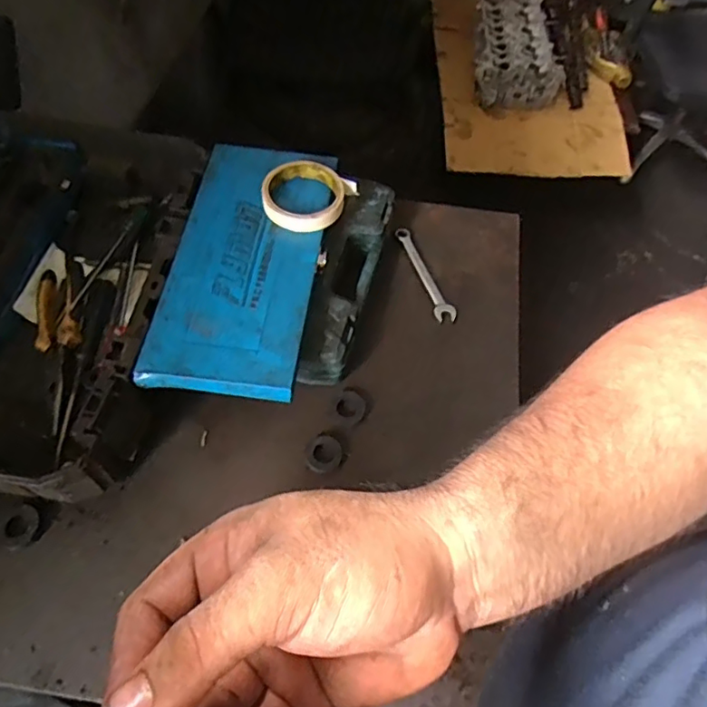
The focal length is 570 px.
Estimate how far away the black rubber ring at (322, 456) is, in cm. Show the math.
Opposite edges: (324, 433), (324, 473)
Physical size across the view ≈ 4.1 cm
Size in the image = 473 - 433 = 40 px
Distance from the camera = focal length · physical size / size in the image = 570 · 4.1 / 40 = 58.4 cm
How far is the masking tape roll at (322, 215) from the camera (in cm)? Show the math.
Opposite edges: (260, 194), (358, 194)
Physical size across the view ≈ 10.9 cm
Size in the image = 358 - 260 = 98 px
Distance from the camera = focal length · physical size / size in the image = 570 · 10.9 / 98 = 63.4 cm
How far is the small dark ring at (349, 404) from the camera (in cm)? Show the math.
Opposite edges: (338, 396), (365, 415)
Physical size across the view ≈ 3.5 cm
Size in the image = √((365 - 338)² + (415 - 396)²) = 33 px
Distance from the camera = focal length · physical size / size in the image = 570 · 3.5 / 33 = 60.5 cm
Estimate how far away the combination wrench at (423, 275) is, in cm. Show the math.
Opposite edges: (396, 230), (451, 323)
Physical size across the view ≈ 13.3 cm
Size in the image = √((451 - 396)² + (323 - 230)²) = 108 px
Distance from the camera = focal length · physical size / size in the image = 570 · 13.3 / 108 = 70.2 cm
